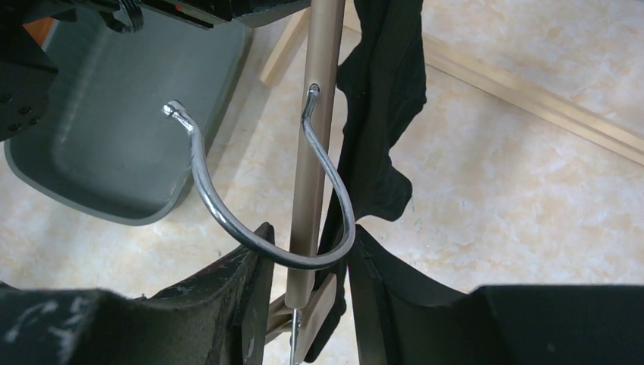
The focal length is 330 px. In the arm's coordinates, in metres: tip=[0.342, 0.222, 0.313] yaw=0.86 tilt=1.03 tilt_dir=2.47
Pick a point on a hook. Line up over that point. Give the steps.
Hook: pixel (296, 261)
Going straight down, the gripper lands at: (313, 230)
Error right in the picture ≈ -0.002 m
Error up in the picture ≈ -0.011 m
Picture right, in the arm's axes = (cos(yaw), sin(yaw)) = (cos(0.86), sin(0.86)) = (0.652, 0.758)
Picture up, in the arm's axes = (-sin(yaw), cos(yaw)) = (-0.758, 0.652)
Move = error right × picture right + error up × picture up = -0.002 × (0.652, 0.758) + (-0.011) × (-0.758, 0.652) = (0.007, -0.009) m
Target = tip + move = (0.342, 0.222) + (0.007, -0.009) = (0.349, 0.213) m
Length of the move = √(0.007² + (-0.009)²) = 0.011 m
Lined up before the move (within 0.02 m)? 0.011 < 0.02, so yes
